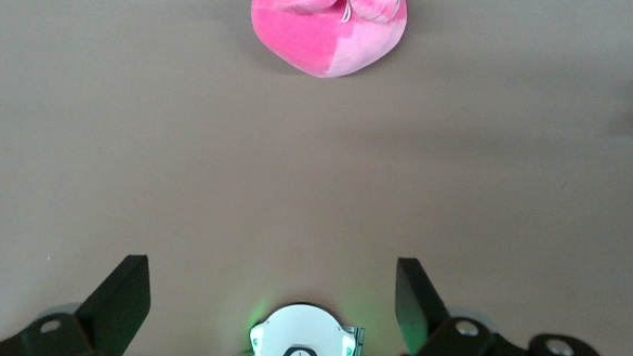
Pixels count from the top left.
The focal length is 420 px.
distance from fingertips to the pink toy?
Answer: 0.315 metres.
